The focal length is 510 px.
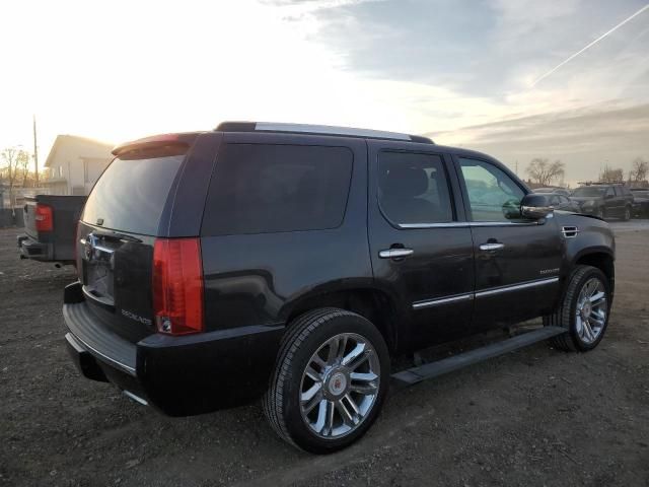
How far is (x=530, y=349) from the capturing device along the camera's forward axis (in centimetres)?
484

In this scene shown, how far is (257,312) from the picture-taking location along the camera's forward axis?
8.73 feet

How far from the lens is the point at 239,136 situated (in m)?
2.80

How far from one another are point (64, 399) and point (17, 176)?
69045 mm

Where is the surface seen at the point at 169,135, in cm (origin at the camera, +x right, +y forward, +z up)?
(-88, 287, 61)

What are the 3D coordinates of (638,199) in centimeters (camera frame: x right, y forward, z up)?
(1715, 2764, 241)

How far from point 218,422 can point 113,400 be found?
0.87 metres

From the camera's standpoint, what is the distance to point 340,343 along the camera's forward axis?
118 inches

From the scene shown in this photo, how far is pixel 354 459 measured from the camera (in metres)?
2.93

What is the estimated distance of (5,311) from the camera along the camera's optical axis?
599 cm

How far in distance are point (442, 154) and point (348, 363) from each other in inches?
69.0

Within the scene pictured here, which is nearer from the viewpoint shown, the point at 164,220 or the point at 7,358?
the point at 164,220

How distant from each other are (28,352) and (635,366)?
17.5 ft

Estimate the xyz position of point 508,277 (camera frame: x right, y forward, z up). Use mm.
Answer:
(1448, 3980, -267)

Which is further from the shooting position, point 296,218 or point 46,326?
point 46,326

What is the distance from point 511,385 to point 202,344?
2618mm

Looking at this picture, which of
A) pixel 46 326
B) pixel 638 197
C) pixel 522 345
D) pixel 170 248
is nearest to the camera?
pixel 170 248

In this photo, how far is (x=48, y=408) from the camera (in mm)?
3477

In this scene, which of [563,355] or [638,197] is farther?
[638,197]

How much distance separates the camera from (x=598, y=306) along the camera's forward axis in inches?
195

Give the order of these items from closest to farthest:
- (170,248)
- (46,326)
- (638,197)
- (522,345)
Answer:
(170,248)
(522,345)
(46,326)
(638,197)

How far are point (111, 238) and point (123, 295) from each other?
362mm

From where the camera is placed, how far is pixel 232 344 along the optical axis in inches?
102
